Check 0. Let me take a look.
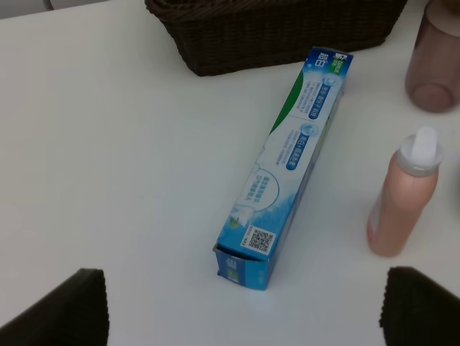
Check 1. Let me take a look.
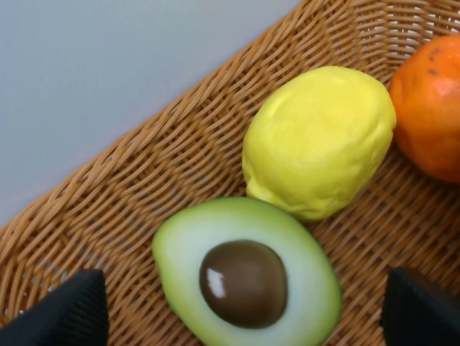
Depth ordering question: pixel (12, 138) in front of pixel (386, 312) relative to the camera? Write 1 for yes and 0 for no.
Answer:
0
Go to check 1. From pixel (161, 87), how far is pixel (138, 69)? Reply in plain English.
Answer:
The distance from pixel (161, 87) to pixel (138, 69) is 0.019 meters.
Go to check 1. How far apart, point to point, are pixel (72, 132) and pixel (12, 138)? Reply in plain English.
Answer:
The estimated distance from pixel (12, 138) to pixel (72, 132) is 0.029 meters.
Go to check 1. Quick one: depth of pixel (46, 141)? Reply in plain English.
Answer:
Pixel (46, 141) has a depth from the camera of 0.229 meters.
